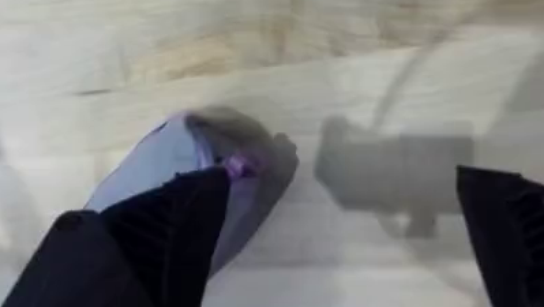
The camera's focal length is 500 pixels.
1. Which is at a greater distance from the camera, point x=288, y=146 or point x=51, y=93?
Point x=51, y=93
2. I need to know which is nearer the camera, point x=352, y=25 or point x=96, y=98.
Point x=352, y=25
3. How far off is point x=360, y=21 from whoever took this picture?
11.7 inches
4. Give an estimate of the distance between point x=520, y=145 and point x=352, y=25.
4.8 inches
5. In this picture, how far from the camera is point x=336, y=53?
12.1 inches
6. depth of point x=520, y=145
10.7 inches
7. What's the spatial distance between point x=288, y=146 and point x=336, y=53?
2.7 inches
